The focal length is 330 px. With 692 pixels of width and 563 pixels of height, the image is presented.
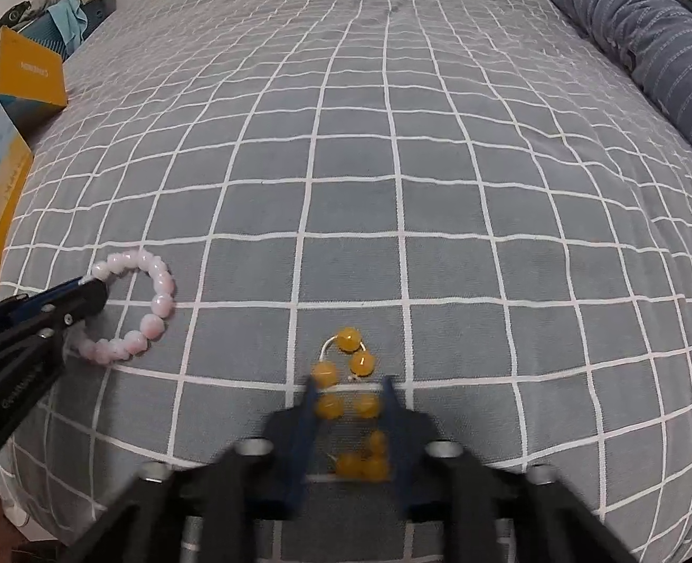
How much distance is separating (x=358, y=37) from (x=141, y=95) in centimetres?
25.6

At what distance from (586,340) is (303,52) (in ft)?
1.160

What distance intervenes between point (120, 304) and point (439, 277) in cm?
16.8

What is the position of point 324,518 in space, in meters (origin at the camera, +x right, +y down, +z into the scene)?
(-0.008, 0.086, 0.096)

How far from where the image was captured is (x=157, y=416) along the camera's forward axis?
117mm

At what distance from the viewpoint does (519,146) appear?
0.623ft

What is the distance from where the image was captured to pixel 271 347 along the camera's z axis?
0.133 m

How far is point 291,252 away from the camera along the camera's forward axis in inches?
6.11

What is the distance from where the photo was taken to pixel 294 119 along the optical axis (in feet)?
0.665

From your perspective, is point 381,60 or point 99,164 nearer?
point 99,164

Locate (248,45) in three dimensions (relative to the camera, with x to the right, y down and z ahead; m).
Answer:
(-0.122, -0.297, 0.315)

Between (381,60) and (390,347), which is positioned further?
(381,60)

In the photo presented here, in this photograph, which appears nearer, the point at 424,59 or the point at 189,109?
the point at 189,109

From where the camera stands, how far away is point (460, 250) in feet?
0.503

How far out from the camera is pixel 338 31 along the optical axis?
0.322 meters

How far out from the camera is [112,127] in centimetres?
23.9

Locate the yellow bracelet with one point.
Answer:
(350, 386)

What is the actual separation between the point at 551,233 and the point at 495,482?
0.481ft
